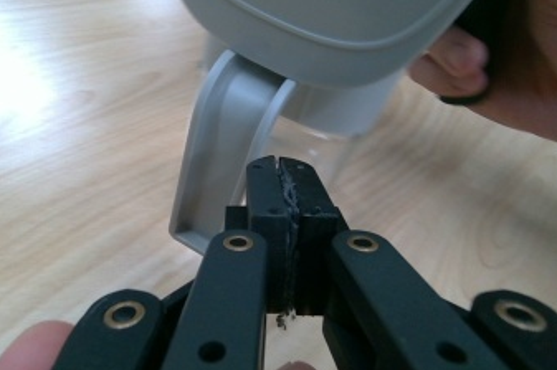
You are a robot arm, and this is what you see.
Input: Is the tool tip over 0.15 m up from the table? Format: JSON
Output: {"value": false}
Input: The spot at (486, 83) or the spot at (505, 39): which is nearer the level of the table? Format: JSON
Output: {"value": "spot at (486, 83)"}
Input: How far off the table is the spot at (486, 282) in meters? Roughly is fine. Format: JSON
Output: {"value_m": 0.00}
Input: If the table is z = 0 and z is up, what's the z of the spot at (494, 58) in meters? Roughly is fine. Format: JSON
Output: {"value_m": 0.08}
